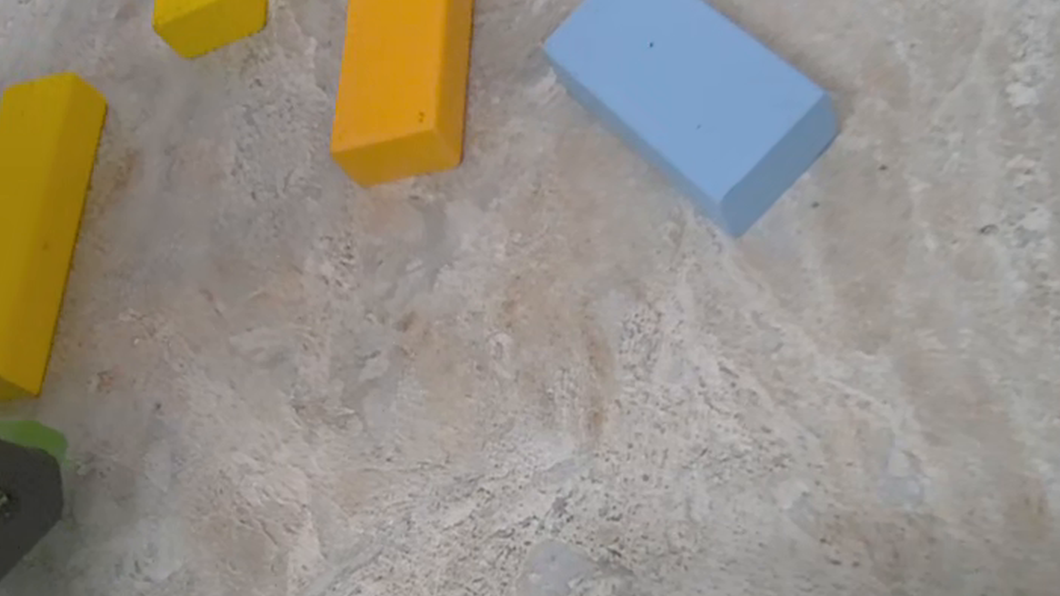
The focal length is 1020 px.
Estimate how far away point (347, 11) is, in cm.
27.5
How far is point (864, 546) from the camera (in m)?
0.181
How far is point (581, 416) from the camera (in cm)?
21.2
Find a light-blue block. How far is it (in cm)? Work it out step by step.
Position in the image: (720, 114)
Endpoints: (638, 148), (742, 30)
Span in the image = √((742 − 638)² + (148 − 30)²) = 157 px
Real span ≈ 3.0 cm
Depth = focal length × real span ÷ span in the image = 1020 × 3.0 ÷ 157 = 19.5 cm
